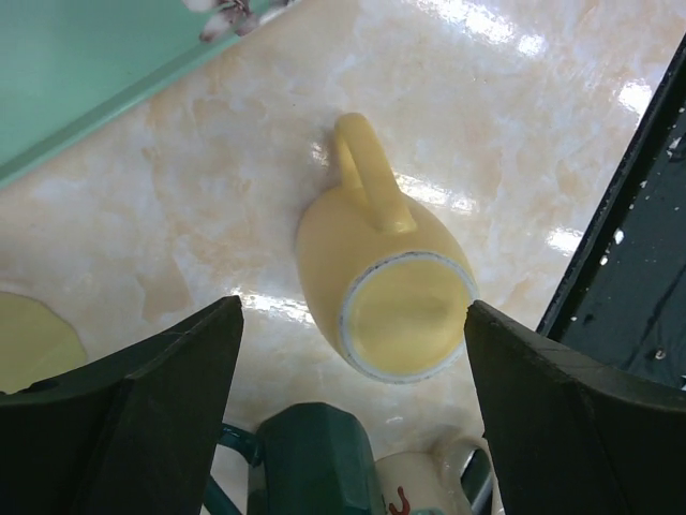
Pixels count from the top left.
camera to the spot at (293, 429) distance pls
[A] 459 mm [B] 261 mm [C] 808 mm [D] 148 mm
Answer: [B] 261 mm
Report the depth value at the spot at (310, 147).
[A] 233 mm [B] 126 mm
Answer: [A] 233 mm
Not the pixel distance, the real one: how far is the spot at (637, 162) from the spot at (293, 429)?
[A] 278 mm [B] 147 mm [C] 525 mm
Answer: [A] 278 mm
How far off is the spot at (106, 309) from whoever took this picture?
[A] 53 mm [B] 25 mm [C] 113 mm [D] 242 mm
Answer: [D] 242 mm
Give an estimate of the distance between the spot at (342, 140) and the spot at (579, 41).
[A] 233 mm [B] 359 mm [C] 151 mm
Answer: [C] 151 mm
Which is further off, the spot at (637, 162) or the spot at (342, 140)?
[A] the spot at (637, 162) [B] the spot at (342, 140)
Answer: [A] the spot at (637, 162)
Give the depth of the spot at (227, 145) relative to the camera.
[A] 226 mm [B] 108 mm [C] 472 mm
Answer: [A] 226 mm
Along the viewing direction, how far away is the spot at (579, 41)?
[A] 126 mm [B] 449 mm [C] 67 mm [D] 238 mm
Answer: [D] 238 mm
